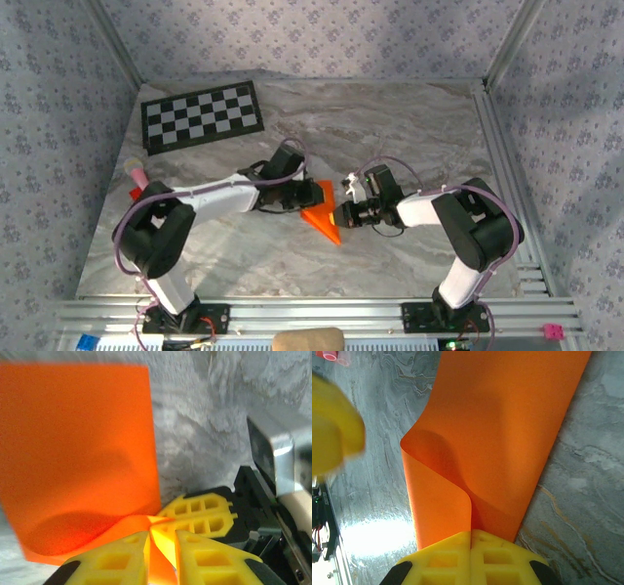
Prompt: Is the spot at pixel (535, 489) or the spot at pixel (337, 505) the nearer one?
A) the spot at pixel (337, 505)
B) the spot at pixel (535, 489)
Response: B

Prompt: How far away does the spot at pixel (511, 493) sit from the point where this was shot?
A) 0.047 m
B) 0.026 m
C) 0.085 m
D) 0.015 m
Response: C

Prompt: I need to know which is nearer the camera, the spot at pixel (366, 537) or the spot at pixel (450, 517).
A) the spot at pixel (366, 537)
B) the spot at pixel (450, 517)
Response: B

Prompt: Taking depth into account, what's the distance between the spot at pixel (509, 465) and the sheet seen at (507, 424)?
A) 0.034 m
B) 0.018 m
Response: B

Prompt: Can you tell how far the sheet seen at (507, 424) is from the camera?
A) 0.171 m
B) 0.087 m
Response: B

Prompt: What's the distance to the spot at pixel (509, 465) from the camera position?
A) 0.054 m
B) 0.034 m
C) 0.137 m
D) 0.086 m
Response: D

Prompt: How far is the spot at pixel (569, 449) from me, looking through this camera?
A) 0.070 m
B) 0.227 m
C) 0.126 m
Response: A

